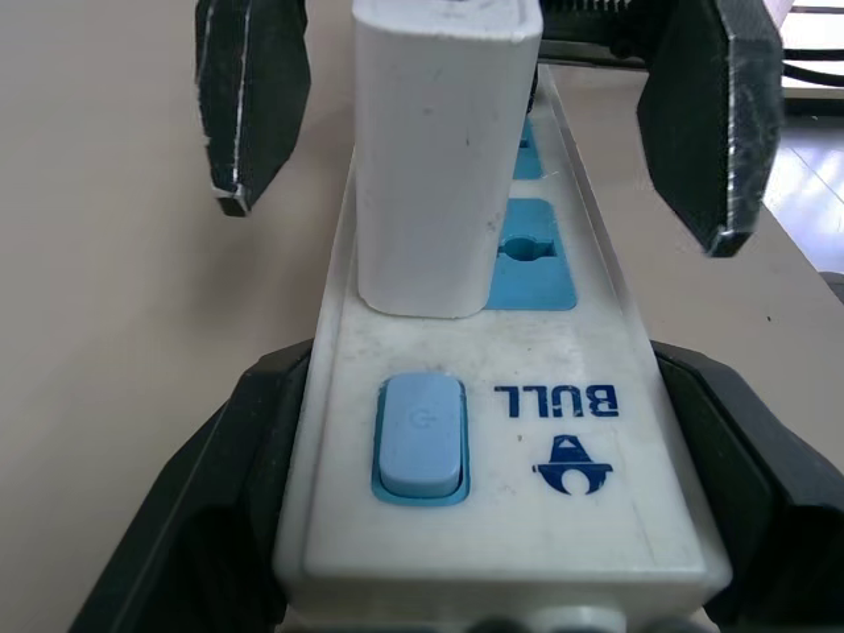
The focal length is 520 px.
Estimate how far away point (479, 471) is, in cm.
7.2
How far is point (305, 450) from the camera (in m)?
0.075
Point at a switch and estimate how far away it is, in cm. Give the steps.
Position in the image: (420, 451)
Opposite edges: (380, 435), (462, 435)
Apparent size = 462 - 380 = 82 px
Real size ≈ 1.1 cm
Depth = focal length · real size / apparent size = 520 · 1.1 / 82 = 7.0 cm
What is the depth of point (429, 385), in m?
0.078
